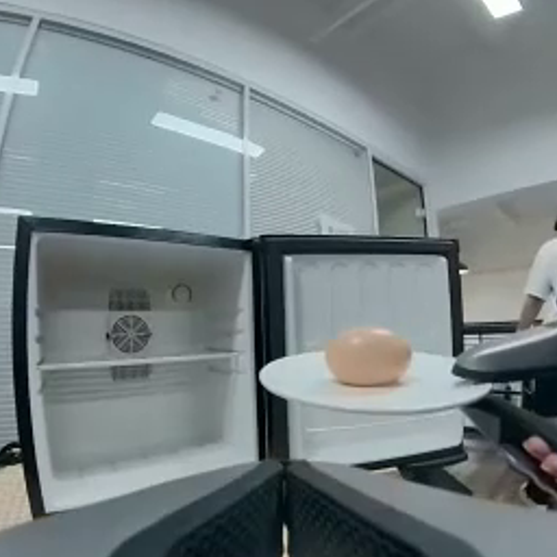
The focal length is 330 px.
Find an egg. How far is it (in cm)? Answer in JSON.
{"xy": [370, 355], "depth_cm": 20.7}
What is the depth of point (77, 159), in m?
1.117
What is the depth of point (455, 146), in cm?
271.4
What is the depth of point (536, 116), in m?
2.133
